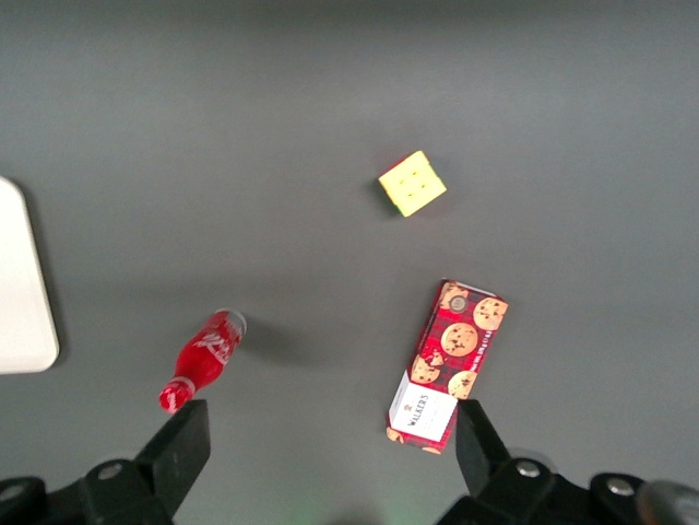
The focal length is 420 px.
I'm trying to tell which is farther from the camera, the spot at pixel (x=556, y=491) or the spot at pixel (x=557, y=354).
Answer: the spot at pixel (x=557, y=354)
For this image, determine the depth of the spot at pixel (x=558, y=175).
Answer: approximately 54.7 cm
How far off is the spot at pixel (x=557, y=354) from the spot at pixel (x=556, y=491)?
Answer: approximately 57.9 cm
